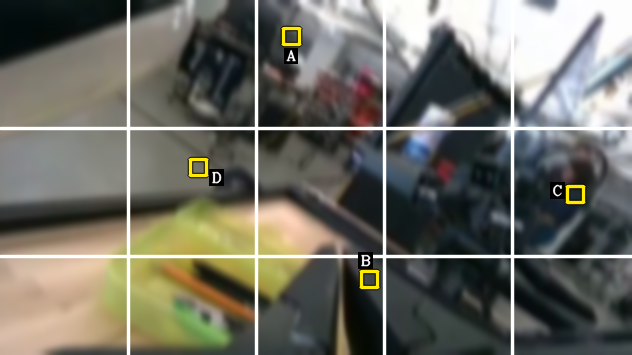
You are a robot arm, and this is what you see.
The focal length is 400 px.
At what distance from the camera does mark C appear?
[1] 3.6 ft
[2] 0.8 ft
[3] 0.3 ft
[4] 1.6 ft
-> 4
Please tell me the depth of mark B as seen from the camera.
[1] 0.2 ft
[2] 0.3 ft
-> 2
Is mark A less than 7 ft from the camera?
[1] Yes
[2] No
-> 2
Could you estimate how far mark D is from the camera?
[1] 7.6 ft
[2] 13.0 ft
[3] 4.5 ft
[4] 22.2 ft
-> 1
